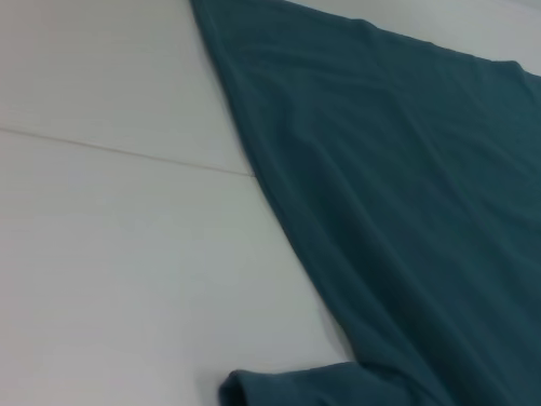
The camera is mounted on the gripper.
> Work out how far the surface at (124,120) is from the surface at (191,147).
I'd say 4.1 cm.
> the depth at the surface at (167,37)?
I'd estimate 48.0 cm.
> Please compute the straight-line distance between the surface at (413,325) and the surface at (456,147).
Roughly 23.3 cm in a straight line.
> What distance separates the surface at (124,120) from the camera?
Roughly 37.2 cm from the viewpoint.
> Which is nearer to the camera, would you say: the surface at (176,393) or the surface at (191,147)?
That would be the surface at (176,393).
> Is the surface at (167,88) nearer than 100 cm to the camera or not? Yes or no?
yes
